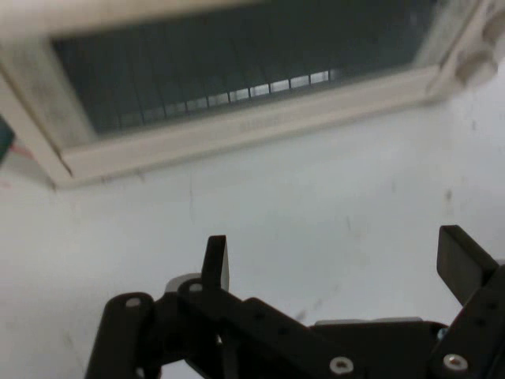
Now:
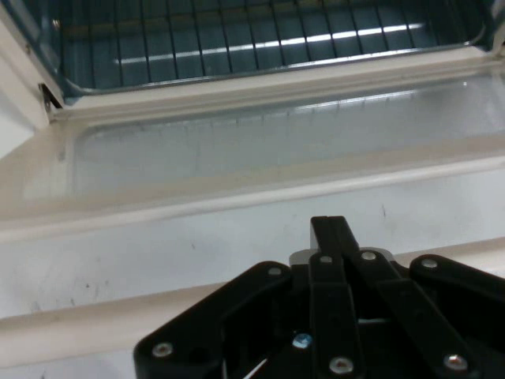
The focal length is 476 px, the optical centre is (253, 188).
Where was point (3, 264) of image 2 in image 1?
[31, 300]
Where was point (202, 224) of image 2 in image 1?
[198, 248]
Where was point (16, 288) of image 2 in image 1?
[46, 319]
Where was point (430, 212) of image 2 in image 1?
[382, 218]
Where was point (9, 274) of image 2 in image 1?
[38, 308]
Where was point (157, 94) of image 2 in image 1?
[150, 144]
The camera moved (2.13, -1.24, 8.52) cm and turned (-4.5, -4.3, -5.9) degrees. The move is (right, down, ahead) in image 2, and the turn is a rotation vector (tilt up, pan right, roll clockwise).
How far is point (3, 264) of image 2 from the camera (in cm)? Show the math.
Match in image 1: (31, 300)
Lens distortion: small
With the camera's turn undone = (31, 300) rotated by (4.5, 4.3, 5.9) degrees = (68, 238)
Disparity in x = 68 - 3 = 65 px
Pixels from centre = 68 - 253 = -185 px
Depth = (focal length * move right - pixels from centre * move ahead) / disparity = (476 * 2.13 - (-185) * 8.52) / 65 = (1013.88 - (-1576.2)) / 65 = 2590.08 / 65 = 39.8 cm
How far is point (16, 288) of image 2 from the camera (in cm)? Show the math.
Match in image 1: (46, 319)
Lens distortion: small
With the camera's turn undone = (46, 319) rotated by (4.5, 4.3, 5.9) degrees = (80, 257)
Disparity in x = 80 - 16 = 64 px
Pixels from centre = 80 - 253 = -173 px
Depth = (focal length * move right - pixels from centre * move ahead) / disparity = (476 * 2.13 - (-173) * 8.52) / 64 = (1013.88 - (-1473.96)) / 64 = 2487.84 / 64 = 38.9 cm
